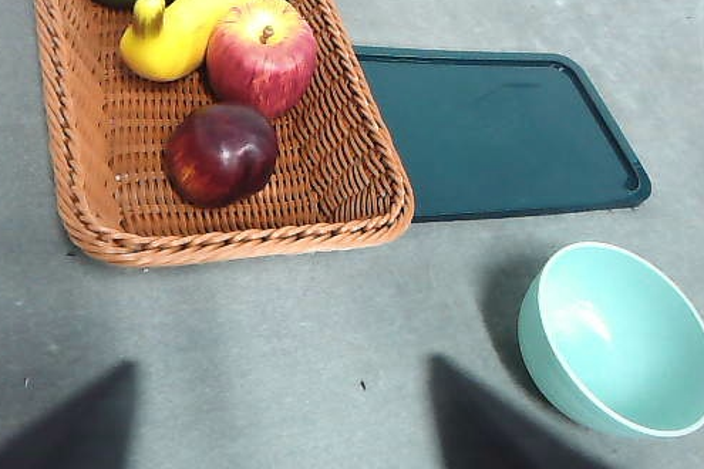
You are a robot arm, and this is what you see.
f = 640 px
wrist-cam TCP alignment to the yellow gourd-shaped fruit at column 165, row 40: Left by 7.0 cm, up by 3.8 cm
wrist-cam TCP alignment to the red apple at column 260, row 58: Left by 1.6 cm, up by 2.6 cm
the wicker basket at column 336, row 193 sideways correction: Right by 3.2 cm
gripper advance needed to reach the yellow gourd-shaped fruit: 28.1 cm
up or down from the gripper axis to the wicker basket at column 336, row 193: Down
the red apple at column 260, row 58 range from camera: 38.7 cm
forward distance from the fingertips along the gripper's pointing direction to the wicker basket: 28.6 cm
